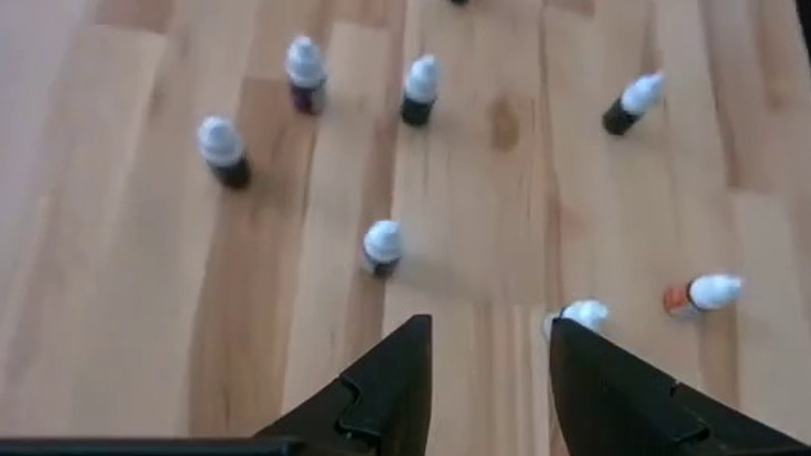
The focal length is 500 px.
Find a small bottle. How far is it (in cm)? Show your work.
Pixel: (641, 95)
Endpoints: (607, 131), (661, 72)
Apparent span = √((661 - 607)² + (131 - 72)²) = 80 px
True span ≈ 4.7 cm
Depth = focal length × true span / apparent span = 500 × 4.7 / 80 = 29.4 cm
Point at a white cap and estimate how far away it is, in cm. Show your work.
Pixel: (221, 142)
Endpoints: (220, 117), (220, 166)
Apparent span = 166 - 117 = 49 px
True span ≈ 2.3 cm
Depth = focal length × true span / apparent span = 500 × 2.3 / 49 = 23.5 cm
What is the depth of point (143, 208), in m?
0.246
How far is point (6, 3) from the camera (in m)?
0.262
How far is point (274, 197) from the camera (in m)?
0.262
